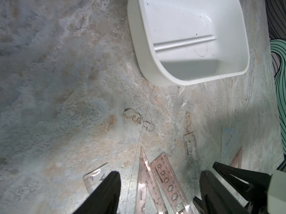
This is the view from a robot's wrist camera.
1. Given the gripper's current pointing direction, how far ahead of the fingertips is the pale narrow strip at (184, 43), in centimetres? Answer in a sentence.
The forward distance from the fingertips along the gripper's pointing direction to the pale narrow strip at (184, 43) is 21.3 cm.
2. To center the pale narrow strip at (184, 43) on the gripper's axis, what sideways and vertical motion is required, in centimetres? Answer in a sentence.
In the plane perpendicular to the gripper's axis, the tool must move to align with the pale narrow strip at (184, 43) by 4.9 cm to the right and 8.5 cm up.
